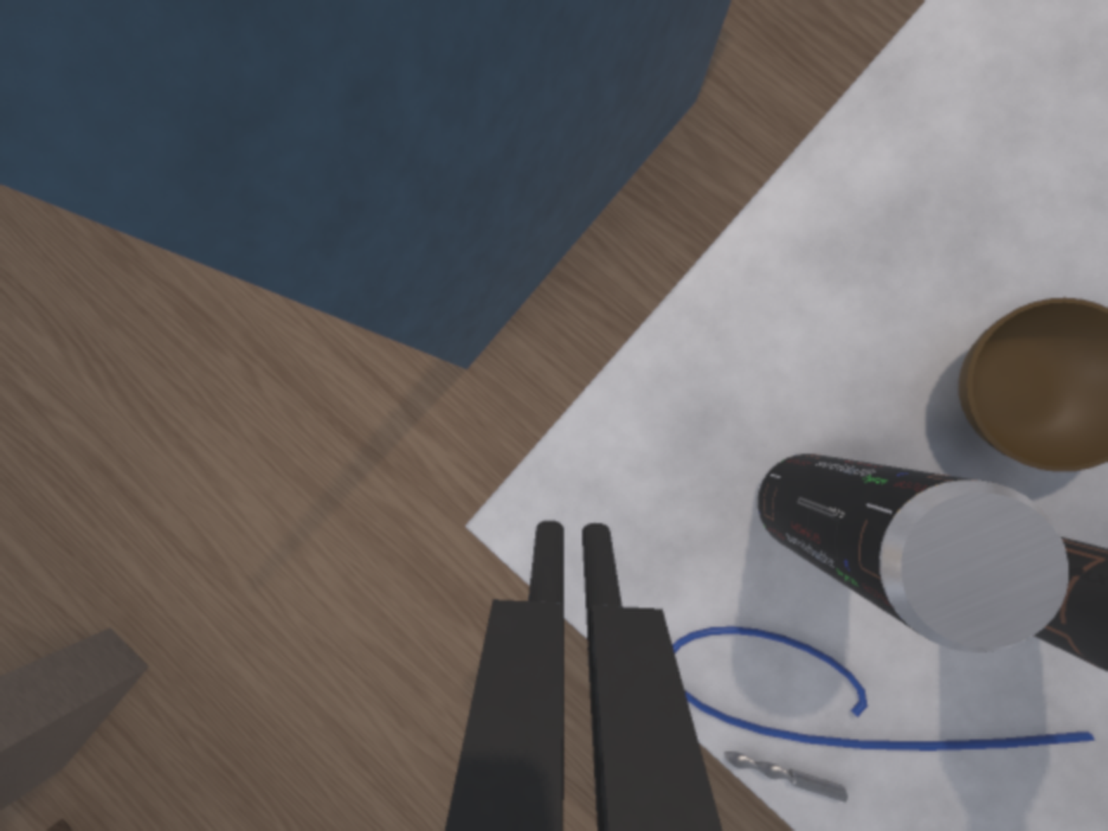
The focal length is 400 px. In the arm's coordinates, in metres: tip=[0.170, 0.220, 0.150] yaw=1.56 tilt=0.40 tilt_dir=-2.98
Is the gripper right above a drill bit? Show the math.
Drill bit: at (792, 776)
Going straight down, the gripper lands at: (577, 489)
Error right in the picture ≈ 0.152 m
Error up in the picture ≈ -0.178 m
Picture right, in the arm's axes = (cos(yaw), sin(yaw)) = (cos(1.56), sin(1.56)) = (0.011, 1.000)
Picture up, in the arm's axes = (-sin(yaw), cos(yaw)) = (-1.000, 0.011)
Move = error right × picture right + error up × picture up = 0.152 × (0.011, 1.000) + (-0.178) × (-1.000, 0.011) = (0.180, 0.150) m
Target = tip + move = (0.170, 0.220) + (0.180, 0.150) = (0.350, 0.370) m
Length of the move = √(0.180² + 0.150²) = 0.234 m
Lined up (within 0.02 m)? 0.234 ≥ 0.02, so no
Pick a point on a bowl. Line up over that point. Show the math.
Bowl: at (1041, 385)
Going straight down, the gripper lands at: (577, 489)
Error right in the picture ≈ 0.292 m
Error up in the picture ≈ 0.088 m
Picture right, in the arm's axes = (cos(yaw), sin(yaw)) = (cos(1.56), sin(1.56)) = (0.011, 1.000)
Picture up, in the arm's axes = (-sin(yaw), cos(yaw)) = (-1.000, 0.011)
Move = error right × picture right + error up × picture up = 0.292 × (0.011, 1.000) + 0.088 × (-1.000, 0.011) = (-0.085, 0.293) m
Target = tip + move = (0.170, 0.220) + (-0.085, 0.293) = (0.085, 0.513) m
Length of the move = √((-0.085)² + 0.293²) = 0.305 m
Lined up before moving (within 0.02 m)? 0.305 ≥ 0.02, so no
